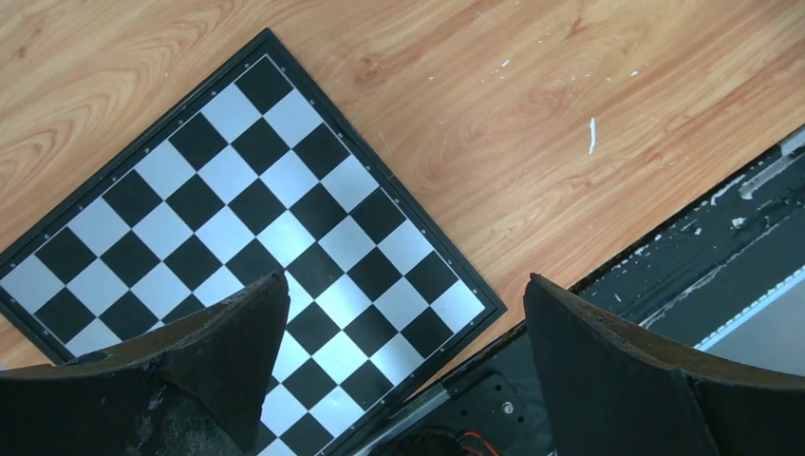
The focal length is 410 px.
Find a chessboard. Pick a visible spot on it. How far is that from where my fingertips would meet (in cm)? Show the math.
Where the fingertips would meet: at (406, 280), depth ≈ 14.9 cm
Chessboard: at (250, 190), depth ≈ 34.1 cm
Forward = object depth - fingertip depth = 34.1 - 14.9 = 19.2 cm
Right of the fingertips ≈ -13.2 cm
Down from the fingertips ≈ -5.2 cm
Distance = √(forward² + right² + down²) = √(19.2² + (-13.2)² + (-5.2)²) = 23.9 cm
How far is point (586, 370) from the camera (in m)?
0.098
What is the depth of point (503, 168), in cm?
38.1
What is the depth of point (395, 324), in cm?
36.2
